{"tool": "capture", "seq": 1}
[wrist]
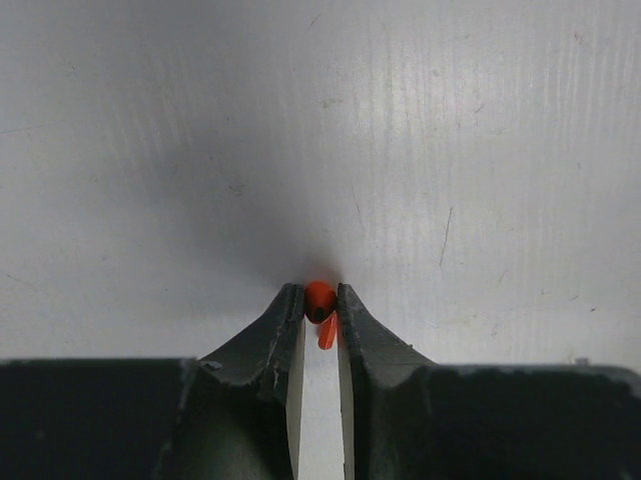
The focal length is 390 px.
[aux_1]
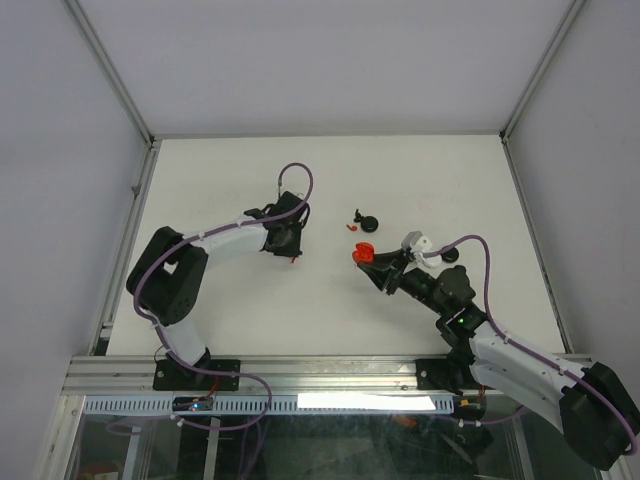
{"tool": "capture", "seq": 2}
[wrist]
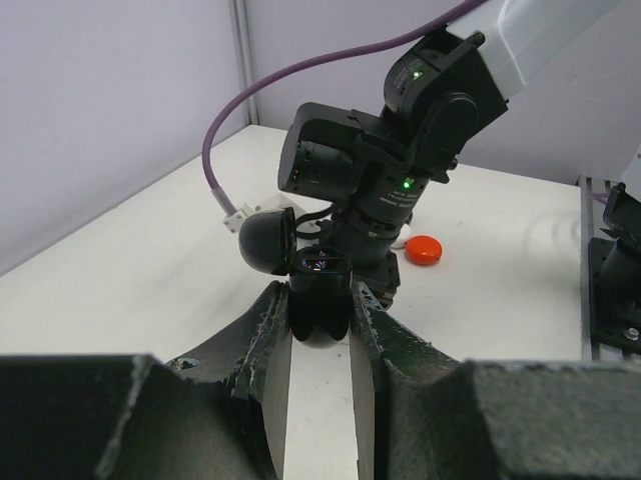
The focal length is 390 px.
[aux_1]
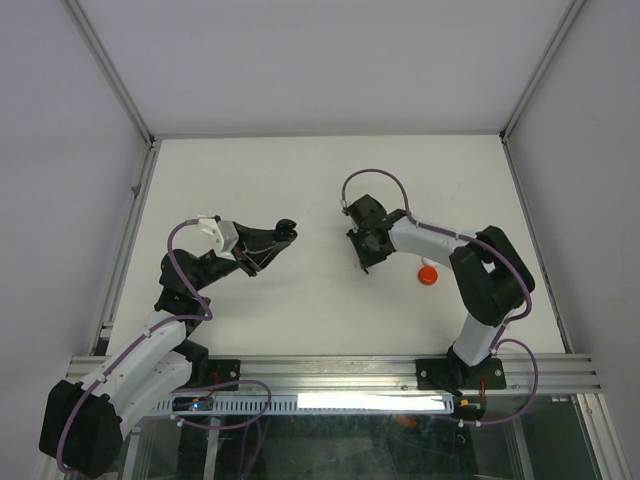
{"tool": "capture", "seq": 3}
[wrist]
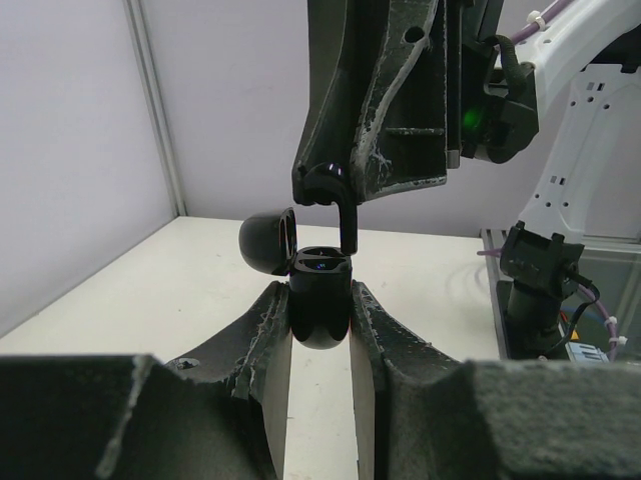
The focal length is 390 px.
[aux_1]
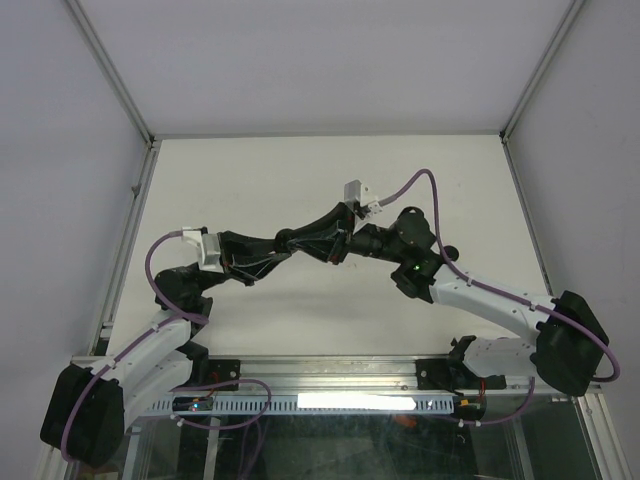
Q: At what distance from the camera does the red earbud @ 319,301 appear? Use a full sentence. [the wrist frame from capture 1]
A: Seen from the camera, the red earbud @ 319,301 lies at a depth of 146 mm.
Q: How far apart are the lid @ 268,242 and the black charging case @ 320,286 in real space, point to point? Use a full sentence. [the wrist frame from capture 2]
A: The 3D distance between the lid @ 268,242 and the black charging case @ 320,286 comes to 22 mm.
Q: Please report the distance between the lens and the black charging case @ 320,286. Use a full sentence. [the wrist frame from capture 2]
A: The black charging case @ 320,286 lies at roughly 120 mm from the camera.
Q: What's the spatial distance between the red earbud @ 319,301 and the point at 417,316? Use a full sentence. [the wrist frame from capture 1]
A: The point at 417,316 lies at a distance from the red earbud @ 319,301 of about 44 mm.
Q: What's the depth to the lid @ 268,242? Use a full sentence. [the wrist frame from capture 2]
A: The lid @ 268,242 has a depth from the camera of 124 mm.
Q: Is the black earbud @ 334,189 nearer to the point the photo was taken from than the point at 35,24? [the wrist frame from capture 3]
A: Yes.
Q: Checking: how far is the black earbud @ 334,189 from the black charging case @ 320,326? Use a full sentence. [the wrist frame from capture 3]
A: The distance from the black earbud @ 334,189 to the black charging case @ 320,326 is 45 mm.
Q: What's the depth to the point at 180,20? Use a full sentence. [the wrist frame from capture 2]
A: The z-distance from the camera to the point at 180,20 is 714 mm.
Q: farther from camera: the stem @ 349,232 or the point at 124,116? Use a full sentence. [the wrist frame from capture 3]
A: Depth comparison of the stem @ 349,232 and the point at 124,116: the farther is the point at 124,116.
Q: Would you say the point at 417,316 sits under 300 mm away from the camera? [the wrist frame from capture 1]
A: Yes.
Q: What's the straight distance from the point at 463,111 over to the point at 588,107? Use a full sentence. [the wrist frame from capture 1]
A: The real-world distance between the point at 463,111 and the point at 588,107 is approximately 43 mm.
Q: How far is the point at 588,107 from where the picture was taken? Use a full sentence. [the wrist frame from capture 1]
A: From the lens, the point at 588,107 is about 131 mm away.
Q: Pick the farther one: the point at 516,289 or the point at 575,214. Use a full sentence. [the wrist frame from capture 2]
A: Measured from the camera, the farther of the point at 516,289 and the point at 575,214 is the point at 575,214.
